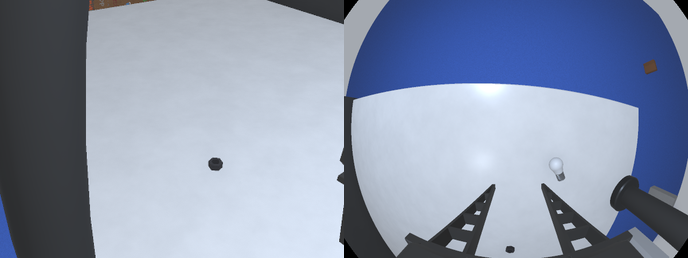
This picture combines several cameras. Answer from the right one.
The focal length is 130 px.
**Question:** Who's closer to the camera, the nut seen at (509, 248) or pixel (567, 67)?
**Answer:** nut seen at (509, 248)

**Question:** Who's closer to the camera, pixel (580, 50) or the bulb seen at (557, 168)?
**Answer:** bulb seen at (557, 168)

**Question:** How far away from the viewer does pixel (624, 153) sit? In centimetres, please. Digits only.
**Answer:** 19.9

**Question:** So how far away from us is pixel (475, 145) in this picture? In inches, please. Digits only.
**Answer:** 7.9

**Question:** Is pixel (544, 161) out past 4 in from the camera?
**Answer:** yes

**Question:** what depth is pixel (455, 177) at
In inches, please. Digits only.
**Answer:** 8.0

